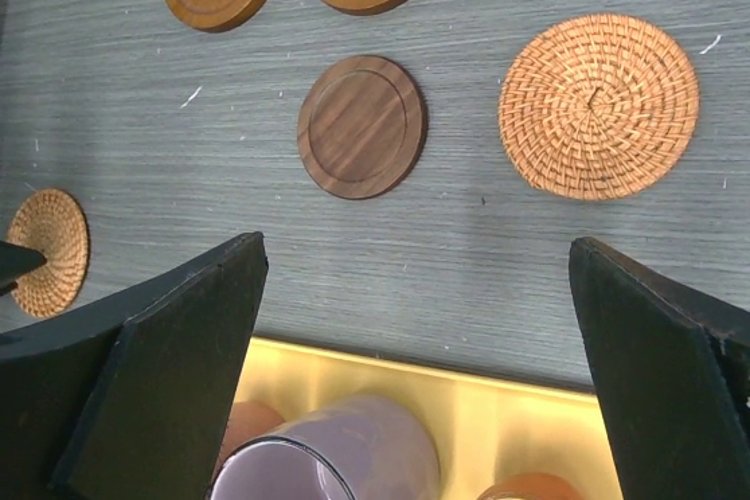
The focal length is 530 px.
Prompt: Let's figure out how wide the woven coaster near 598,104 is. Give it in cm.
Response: Around 9.8 centimetres

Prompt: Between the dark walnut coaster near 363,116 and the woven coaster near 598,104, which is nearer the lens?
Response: The woven coaster

